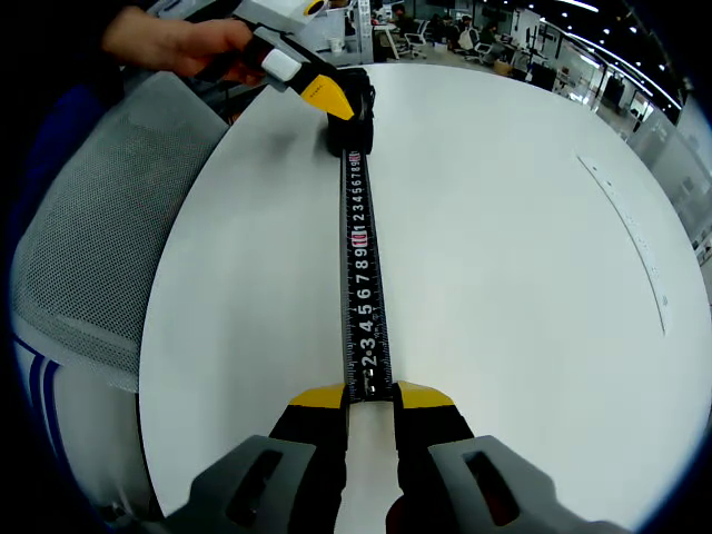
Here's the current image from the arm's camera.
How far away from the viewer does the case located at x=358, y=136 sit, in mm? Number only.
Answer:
199
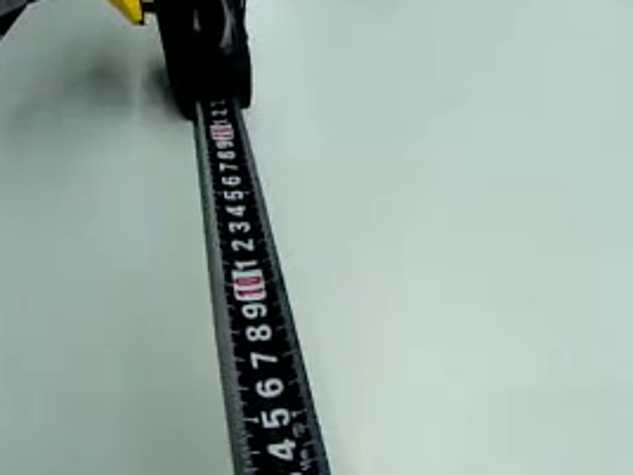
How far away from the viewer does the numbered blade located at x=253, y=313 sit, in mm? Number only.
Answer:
160
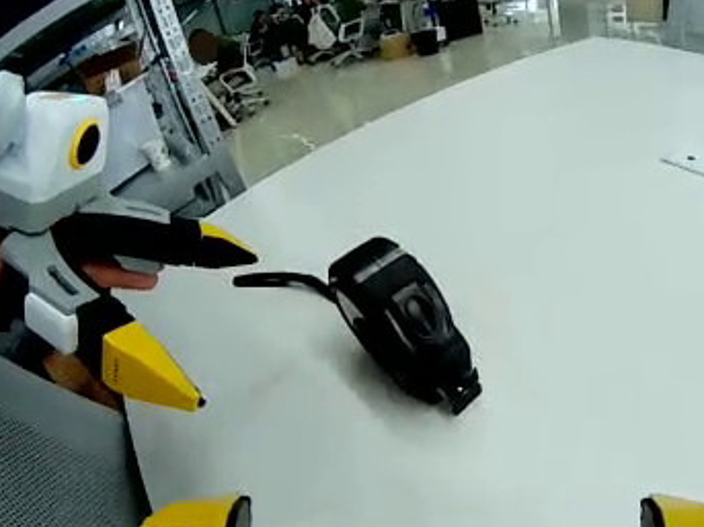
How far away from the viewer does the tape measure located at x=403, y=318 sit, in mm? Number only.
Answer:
233
